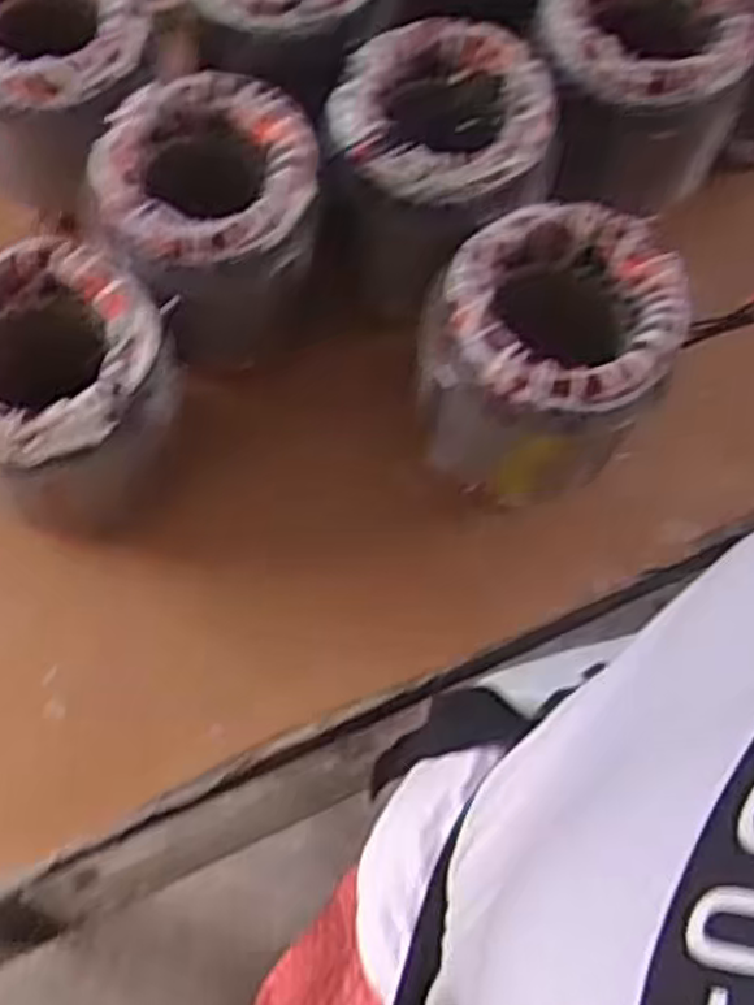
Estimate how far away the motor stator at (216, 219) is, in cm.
69.1
